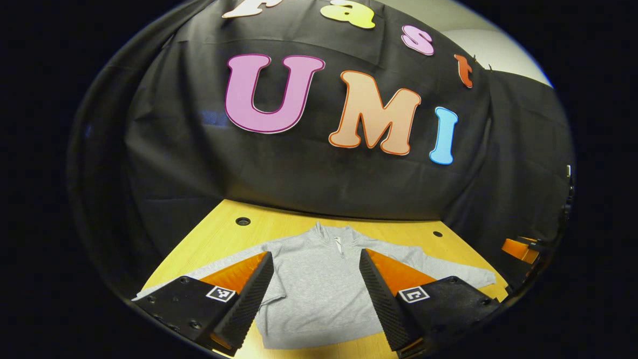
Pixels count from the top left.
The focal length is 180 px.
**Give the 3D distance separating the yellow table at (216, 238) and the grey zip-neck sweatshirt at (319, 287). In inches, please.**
12.7

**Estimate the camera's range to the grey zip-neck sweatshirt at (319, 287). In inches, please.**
13.2

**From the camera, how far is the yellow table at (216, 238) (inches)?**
16.3

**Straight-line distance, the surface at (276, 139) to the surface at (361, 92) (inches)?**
13.1

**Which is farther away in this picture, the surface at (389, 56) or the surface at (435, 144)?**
surface at (435, 144)

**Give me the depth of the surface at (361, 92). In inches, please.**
19.0

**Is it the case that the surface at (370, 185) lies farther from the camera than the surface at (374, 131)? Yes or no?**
yes

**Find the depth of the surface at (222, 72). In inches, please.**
15.9

